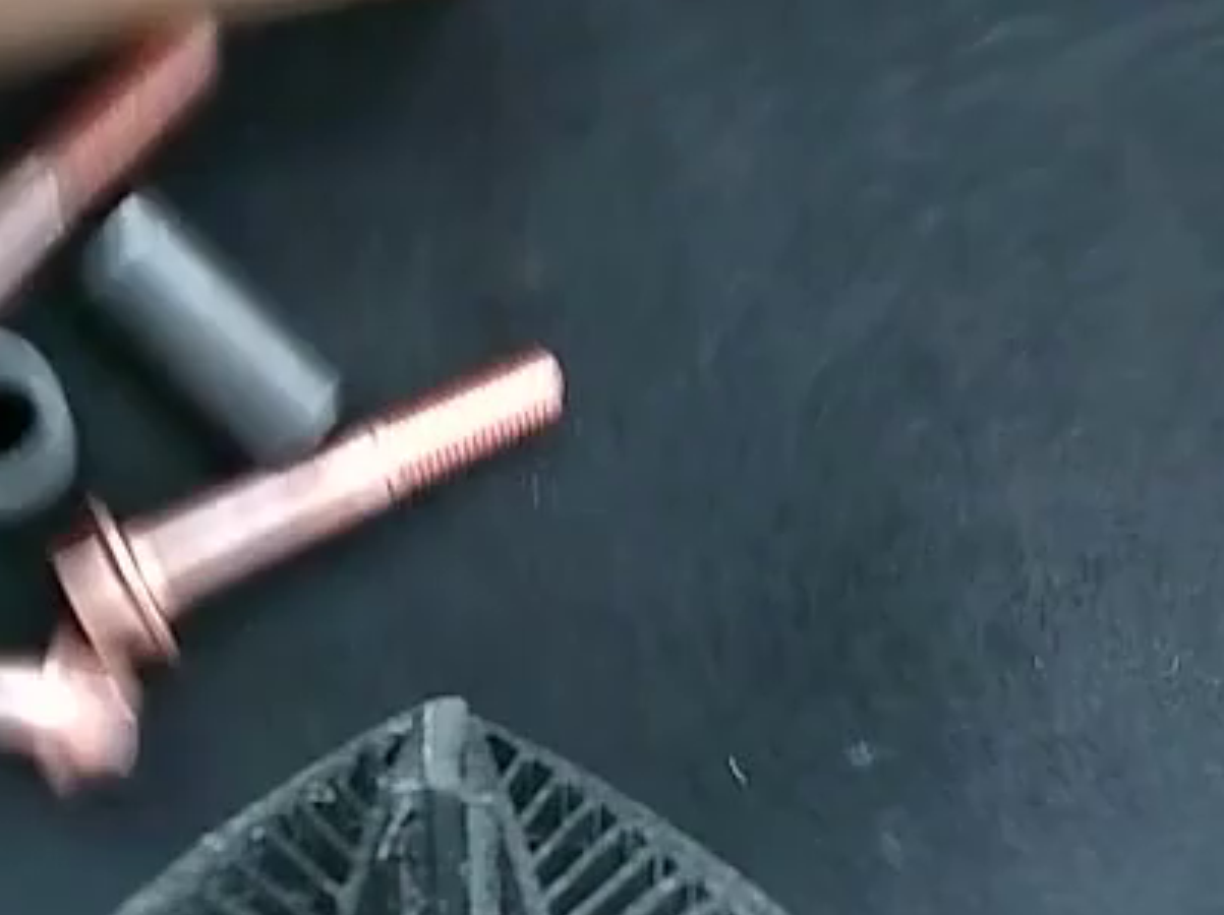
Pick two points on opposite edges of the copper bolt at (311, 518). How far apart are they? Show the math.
True span ≈ 6.7 cm
Endpoints: (72, 606), (505, 447)
Apparent span = sqrt((505 - 72)^2 + (606 - 447)^2) = 461 px
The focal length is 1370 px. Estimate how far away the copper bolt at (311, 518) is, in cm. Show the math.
Distance from the camera = focal length * true span / apparent span = 1370 * 6.7 / 461 = 19.9 cm
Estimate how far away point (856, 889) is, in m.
0.223
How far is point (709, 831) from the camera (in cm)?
21.8
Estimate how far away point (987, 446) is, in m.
0.233
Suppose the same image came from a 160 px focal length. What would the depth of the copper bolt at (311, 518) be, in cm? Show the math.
Distance from the camera = focal length * true span / apparent span = 160 * 6.7 / 461 = 2.3 cm
